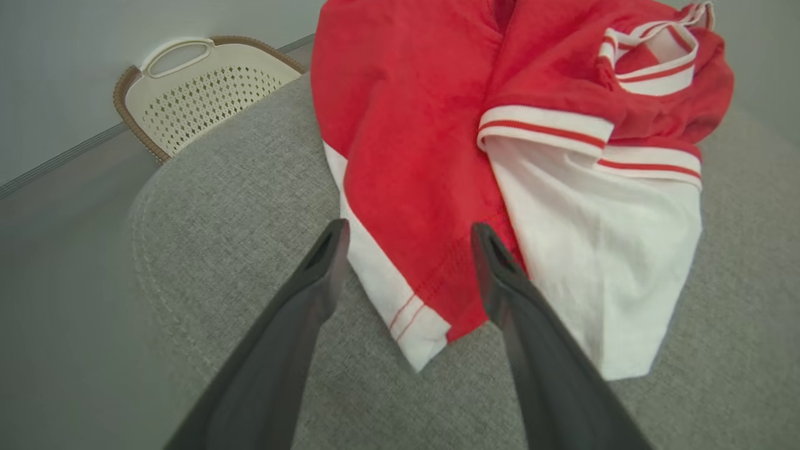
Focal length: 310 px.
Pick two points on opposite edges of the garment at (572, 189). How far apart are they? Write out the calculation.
True span ≈ 18.0 cm
Opposite edges: (339, 189), (699, 189)
Span in pixels = 699 - 339 = 360 px
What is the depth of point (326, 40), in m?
0.185
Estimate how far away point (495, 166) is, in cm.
15.3
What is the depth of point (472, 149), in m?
0.157
